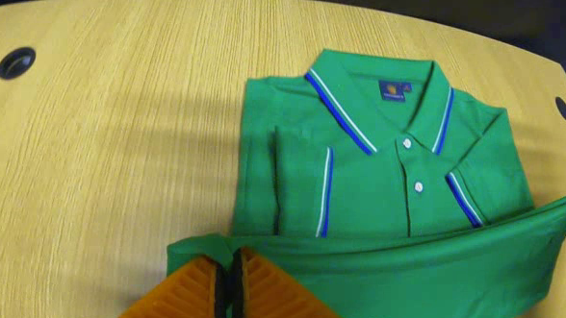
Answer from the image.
### What depth does the camera see the hem at pixel [391, 250] at, in meters? Use a full sentence.
The estimated depth of the hem at pixel [391, 250] from the camera is 0.214 meters.

### Who's closer to the camera, pixel [85, 105] or the collar at pixel [380, 94]? Use a full sentence.
Pixel [85, 105] and the collar at pixel [380, 94] differ in depth, and the closer of them is pixel [85, 105].

### 0.4 meters: is the green shirt at pixel [391, 161] farther than that from the camera? Reply YES or NO.
NO

### From the camera's point of view, is pixel [224, 226] more than 0.4 meters away? Reply YES or NO.
NO

### Pixel [200, 2]: less than 0.7 meters from camera? Reply YES or NO.
YES

### Tell me the distance from the viewpoint to pixel [185, 80]. Use meters. Use a full sentence.
The depth of pixel [185, 80] is 0.267 meters.

### How far off is pixel [341, 67] from whoever took this picture, in meters? Use a full sentence.
Looking through the camera, pixel [341, 67] is about 0.295 meters away.

